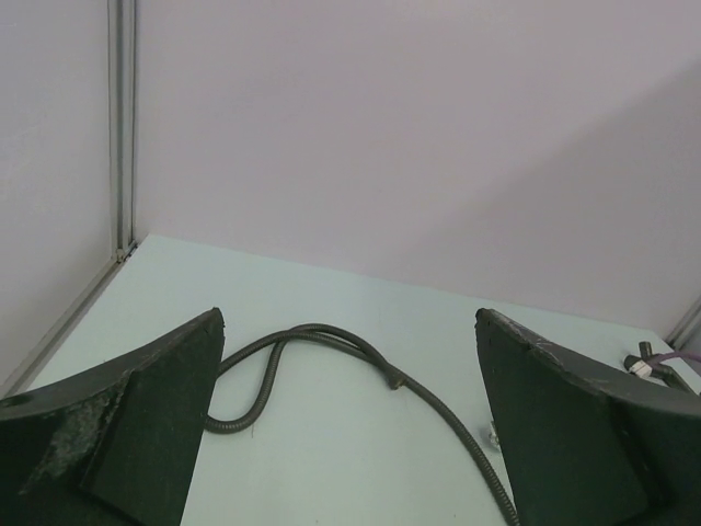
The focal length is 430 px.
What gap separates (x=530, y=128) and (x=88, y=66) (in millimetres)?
662

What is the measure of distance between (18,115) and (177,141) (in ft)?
0.859

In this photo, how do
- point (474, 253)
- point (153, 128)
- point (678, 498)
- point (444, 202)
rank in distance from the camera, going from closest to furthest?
point (678, 498), point (153, 128), point (444, 202), point (474, 253)

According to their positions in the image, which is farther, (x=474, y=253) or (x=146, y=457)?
(x=474, y=253)

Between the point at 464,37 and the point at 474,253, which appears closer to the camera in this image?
the point at 464,37

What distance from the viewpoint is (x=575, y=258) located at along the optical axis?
85.2 cm

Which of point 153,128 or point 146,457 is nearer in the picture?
point 146,457

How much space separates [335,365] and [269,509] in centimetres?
22.5

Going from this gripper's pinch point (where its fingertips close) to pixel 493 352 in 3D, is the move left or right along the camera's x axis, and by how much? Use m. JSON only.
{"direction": "right", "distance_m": 0.044}

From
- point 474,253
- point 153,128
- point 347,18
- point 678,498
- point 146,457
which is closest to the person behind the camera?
point 678,498

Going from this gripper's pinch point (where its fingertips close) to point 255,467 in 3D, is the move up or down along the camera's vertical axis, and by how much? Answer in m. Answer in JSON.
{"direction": "down", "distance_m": 0.194}

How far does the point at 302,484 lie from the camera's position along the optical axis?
1.461 ft

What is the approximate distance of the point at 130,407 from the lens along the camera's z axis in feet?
0.286

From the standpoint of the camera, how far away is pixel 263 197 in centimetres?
74.9

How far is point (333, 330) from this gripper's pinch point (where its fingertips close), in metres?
0.508

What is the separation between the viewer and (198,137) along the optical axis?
2.260ft

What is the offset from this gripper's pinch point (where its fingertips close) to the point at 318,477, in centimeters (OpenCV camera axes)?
(-3.7, 20.9, 30.9)

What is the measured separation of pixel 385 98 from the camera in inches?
26.47

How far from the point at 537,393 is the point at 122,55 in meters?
0.711

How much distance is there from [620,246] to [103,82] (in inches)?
37.13

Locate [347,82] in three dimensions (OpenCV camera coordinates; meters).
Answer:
(-0.010, -0.283, 0.658)

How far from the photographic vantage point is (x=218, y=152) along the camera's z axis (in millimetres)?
703

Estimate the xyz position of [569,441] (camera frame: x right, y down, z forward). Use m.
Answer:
(0.043, 0.035, 0.085)

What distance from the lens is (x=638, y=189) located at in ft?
2.559

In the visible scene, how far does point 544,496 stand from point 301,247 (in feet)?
2.383

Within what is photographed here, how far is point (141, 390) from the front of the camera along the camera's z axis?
0.301ft

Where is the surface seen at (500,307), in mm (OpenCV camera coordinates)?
(298, 84, 875)
